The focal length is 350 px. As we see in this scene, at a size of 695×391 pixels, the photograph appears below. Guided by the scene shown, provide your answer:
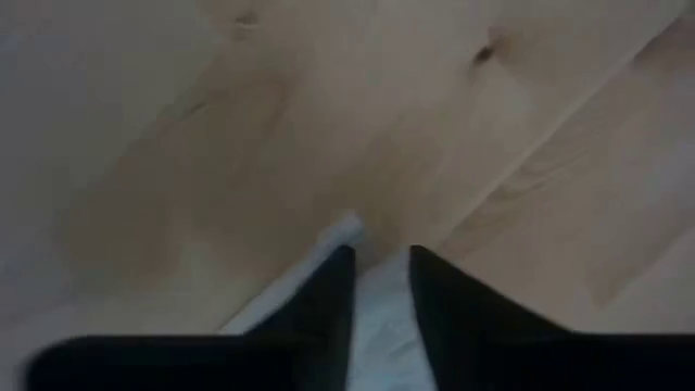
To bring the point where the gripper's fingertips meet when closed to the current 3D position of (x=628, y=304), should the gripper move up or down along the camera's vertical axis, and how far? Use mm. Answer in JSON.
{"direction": "down", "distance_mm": 28}

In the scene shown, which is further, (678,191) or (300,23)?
(678,191)

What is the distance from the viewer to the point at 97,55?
0.257 ft

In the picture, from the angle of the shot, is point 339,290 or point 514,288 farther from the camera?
point 514,288

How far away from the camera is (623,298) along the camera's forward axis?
153 millimetres

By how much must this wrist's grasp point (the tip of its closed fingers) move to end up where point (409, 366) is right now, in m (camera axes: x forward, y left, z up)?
(0.019, -0.012, -0.042)

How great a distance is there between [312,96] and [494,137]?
0.196 ft

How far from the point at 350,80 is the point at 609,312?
153mm

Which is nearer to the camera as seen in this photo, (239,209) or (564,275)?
(239,209)

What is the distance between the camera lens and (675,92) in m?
0.127

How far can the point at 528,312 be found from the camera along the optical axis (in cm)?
6.6

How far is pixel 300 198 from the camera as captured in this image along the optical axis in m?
0.101

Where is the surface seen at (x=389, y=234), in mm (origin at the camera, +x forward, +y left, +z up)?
(112, -13, -11)

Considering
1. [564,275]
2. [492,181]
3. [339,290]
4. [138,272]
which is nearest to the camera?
[339,290]

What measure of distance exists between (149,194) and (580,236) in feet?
0.489

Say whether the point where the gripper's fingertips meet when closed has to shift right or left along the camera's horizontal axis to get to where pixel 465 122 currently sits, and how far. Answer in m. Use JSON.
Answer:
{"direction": "right", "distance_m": 0.025}

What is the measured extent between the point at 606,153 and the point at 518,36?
0.190 feet

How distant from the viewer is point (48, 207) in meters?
0.085

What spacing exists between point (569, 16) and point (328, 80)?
0.078 meters

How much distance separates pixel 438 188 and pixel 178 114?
0.077 metres

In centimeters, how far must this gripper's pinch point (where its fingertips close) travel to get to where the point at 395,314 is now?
2.4

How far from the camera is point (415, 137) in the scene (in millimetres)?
105

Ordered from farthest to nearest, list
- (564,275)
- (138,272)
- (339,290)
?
(564,275) → (138,272) → (339,290)

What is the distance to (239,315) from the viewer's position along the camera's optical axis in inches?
4.13

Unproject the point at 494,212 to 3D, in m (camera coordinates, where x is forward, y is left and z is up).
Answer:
(0.121, -0.050, -0.005)

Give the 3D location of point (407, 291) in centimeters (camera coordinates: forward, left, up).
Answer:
(11.9, -2.0, -3.2)

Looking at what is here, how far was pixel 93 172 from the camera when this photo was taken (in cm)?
8.5
